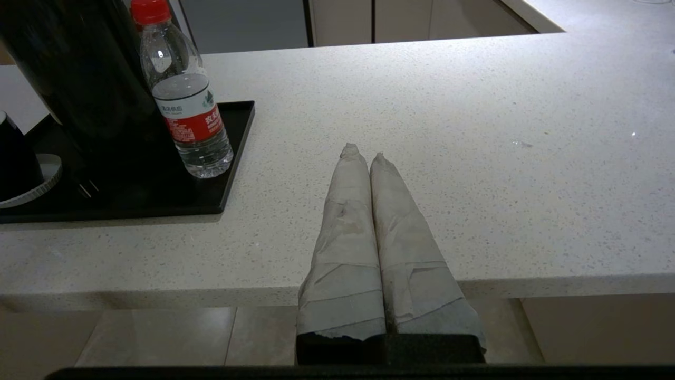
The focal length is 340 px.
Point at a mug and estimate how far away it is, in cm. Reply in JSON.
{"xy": [19, 165], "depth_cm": 40.5}
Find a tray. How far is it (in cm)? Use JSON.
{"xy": [160, 191], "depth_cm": 41.3}
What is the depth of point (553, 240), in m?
0.35
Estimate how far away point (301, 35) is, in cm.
189.7
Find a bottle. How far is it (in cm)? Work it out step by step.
Location: (172, 65)
Endpoints: (153, 95), (206, 76)
Size in pixels = √((206 − 153)² + (95 − 76)²) = 56 px
Real size ≈ 6.1 cm
Depth = focal length × real size / size in pixels = 340 × 6.1 / 56 = 37.0 cm
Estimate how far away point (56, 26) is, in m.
0.35
